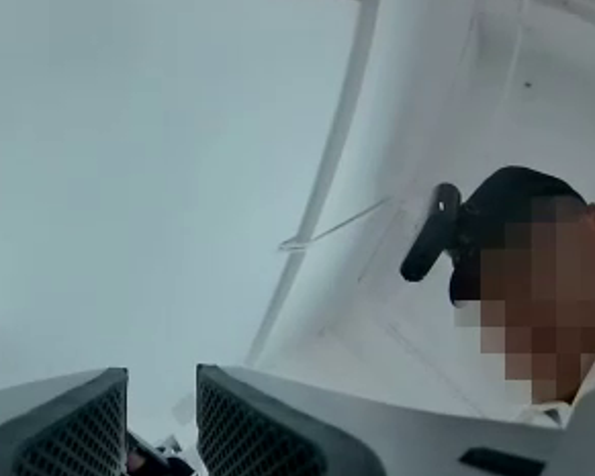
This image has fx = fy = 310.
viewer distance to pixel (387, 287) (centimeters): 267
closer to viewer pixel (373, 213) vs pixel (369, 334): pixel (373, 213)
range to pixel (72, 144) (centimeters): 53
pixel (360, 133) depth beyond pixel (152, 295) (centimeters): 34
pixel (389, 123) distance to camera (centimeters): 159
